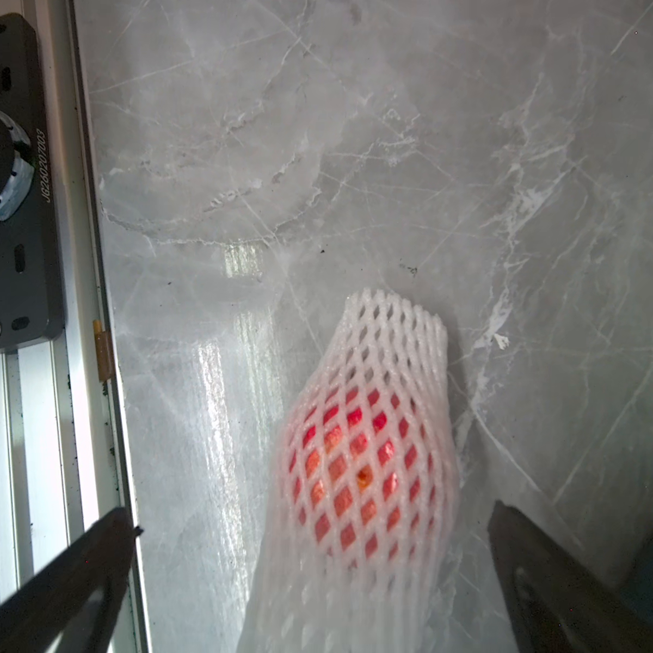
Prompt: Where does the single red apple at <358, 472> sit, left or right, with respect to the gripper? Format: JSON
Response: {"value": "right"}

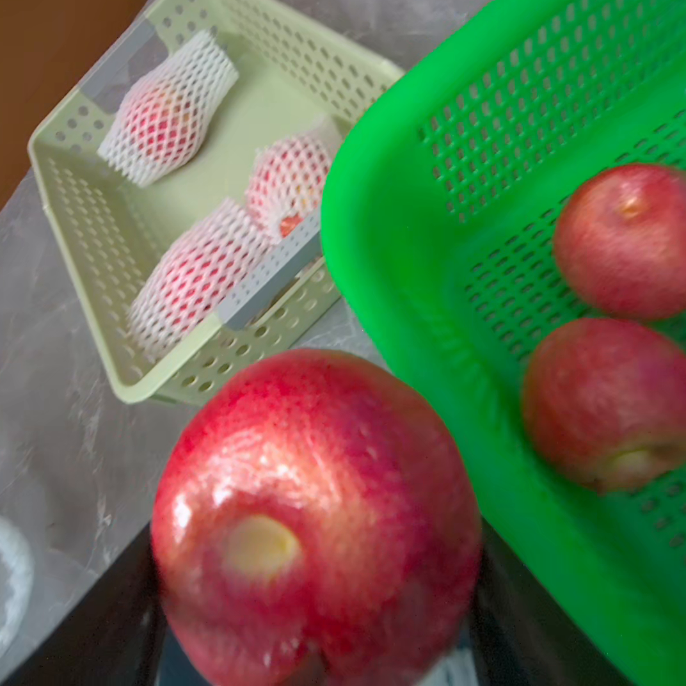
Prompt: Where does the green basket at <381, 264> sit, left or right, with respect to the gripper? Format: JSON
Response: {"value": "right"}

